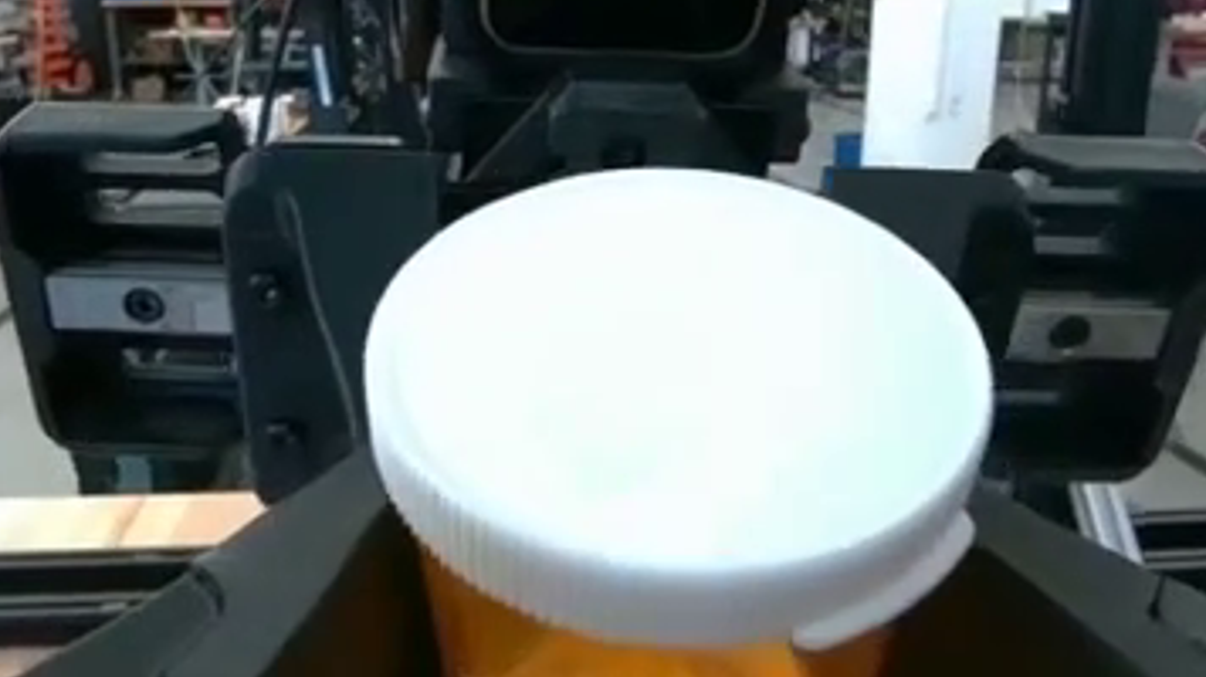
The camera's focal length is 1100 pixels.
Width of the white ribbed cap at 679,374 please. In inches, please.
1.8 in
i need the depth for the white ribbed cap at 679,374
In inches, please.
3.1 in
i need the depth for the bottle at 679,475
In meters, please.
0.075 m
